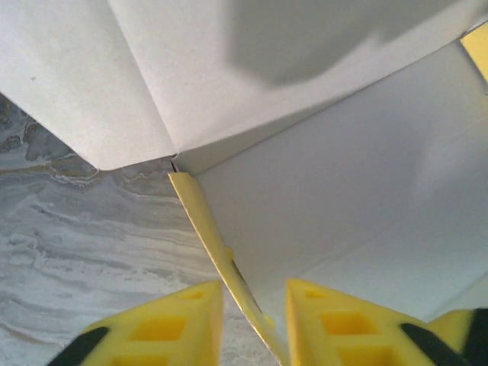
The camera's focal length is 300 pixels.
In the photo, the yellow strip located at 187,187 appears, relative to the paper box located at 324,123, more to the left.
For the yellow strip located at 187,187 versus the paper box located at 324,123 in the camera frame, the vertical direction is down.
